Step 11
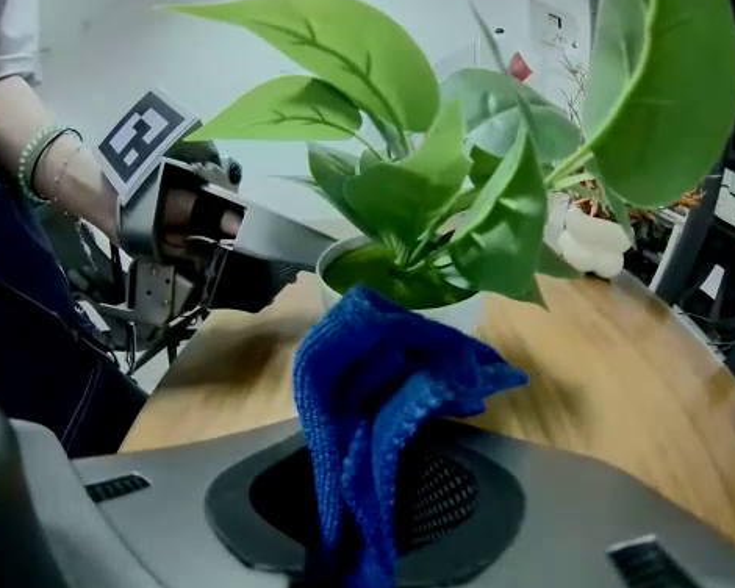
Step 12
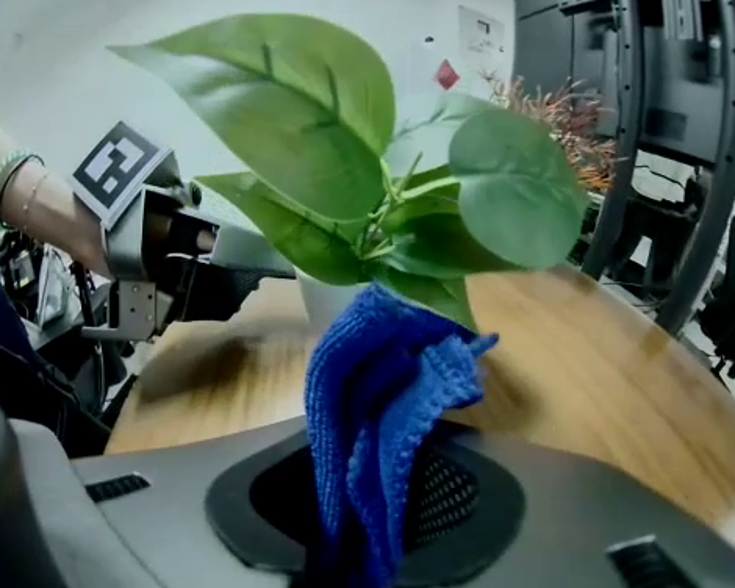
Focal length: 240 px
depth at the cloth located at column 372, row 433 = 0.083 m
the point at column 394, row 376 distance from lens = 0.084 m
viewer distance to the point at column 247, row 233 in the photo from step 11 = 0.132 m
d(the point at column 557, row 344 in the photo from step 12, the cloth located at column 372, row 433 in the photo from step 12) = 0.208 m
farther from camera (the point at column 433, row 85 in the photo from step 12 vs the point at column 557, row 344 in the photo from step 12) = the point at column 433, row 85 in the photo from step 12
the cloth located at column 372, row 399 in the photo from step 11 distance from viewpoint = 0.085 m
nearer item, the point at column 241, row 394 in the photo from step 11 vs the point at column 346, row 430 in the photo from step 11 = the point at column 346, row 430 in the photo from step 11
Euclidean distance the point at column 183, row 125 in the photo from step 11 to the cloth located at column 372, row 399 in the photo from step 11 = 0.181 m
